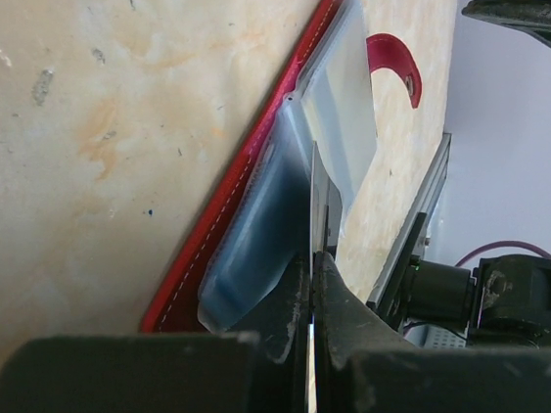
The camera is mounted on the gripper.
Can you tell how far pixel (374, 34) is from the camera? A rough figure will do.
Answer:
Pixel (374, 34) sits about 9 in away.
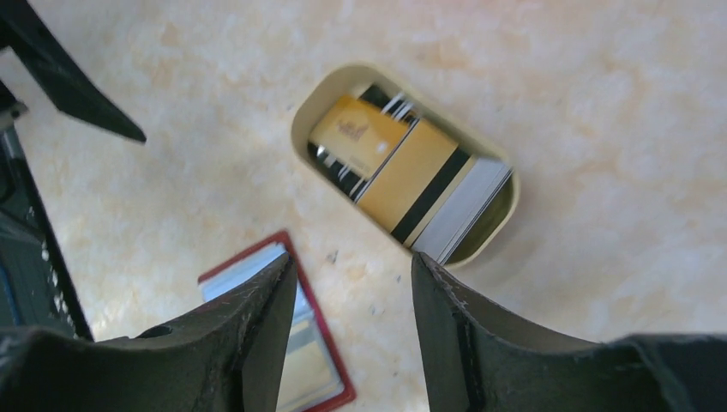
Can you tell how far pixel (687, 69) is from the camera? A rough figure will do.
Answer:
Pixel (687, 69) sits about 11 in away.
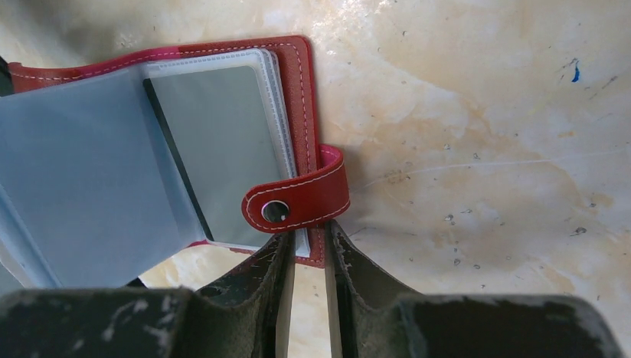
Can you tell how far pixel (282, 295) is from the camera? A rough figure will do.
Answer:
Pixel (282, 295) sits about 3 in away.
